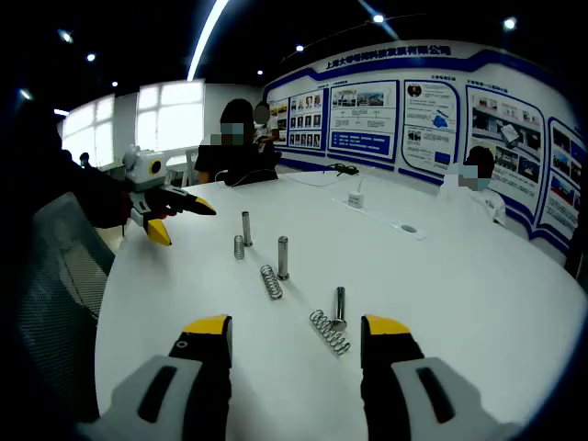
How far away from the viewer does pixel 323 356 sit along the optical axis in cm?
14.4

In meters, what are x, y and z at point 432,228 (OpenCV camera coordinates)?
(0.352, 0.002, 0.418)

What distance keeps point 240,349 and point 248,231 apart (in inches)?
7.54

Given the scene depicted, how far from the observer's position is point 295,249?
312 mm

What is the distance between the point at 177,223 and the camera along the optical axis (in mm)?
379

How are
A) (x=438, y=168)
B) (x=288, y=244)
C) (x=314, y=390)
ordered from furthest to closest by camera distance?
(x=438, y=168) → (x=288, y=244) → (x=314, y=390)

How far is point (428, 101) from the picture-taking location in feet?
4.471

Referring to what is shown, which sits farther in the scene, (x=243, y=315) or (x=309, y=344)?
(x=243, y=315)

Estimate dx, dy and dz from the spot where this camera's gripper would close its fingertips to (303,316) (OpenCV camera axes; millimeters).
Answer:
(3, 32, 64)

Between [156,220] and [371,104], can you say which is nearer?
[156,220]

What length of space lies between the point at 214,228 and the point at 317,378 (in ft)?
1.083

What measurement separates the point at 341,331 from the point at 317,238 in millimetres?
196

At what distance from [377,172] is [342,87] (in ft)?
4.544

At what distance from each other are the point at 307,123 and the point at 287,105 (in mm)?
862

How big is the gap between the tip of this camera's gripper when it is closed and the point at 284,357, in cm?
5.8

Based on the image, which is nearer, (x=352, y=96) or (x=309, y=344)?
(x=309, y=344)

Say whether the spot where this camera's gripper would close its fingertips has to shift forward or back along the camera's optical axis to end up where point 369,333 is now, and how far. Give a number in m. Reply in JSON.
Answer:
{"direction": "back", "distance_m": 0.047}

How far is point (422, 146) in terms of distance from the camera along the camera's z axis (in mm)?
1639

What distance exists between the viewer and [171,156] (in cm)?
357.9

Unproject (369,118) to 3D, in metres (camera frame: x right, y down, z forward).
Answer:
(0.928, -1.401, 2.071)

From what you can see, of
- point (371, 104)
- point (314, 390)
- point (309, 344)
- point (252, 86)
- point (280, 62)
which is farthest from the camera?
point (252, 86)

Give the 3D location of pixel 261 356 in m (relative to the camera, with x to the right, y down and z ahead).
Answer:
(-0.032, 0.114, 0.142)

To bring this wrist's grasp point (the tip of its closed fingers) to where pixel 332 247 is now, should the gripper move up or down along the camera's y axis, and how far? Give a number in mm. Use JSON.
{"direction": "up", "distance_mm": 28}

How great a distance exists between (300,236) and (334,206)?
0.678 feet

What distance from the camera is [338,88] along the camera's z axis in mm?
2304

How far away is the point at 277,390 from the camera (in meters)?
0.113

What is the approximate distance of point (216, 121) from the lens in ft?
12.666
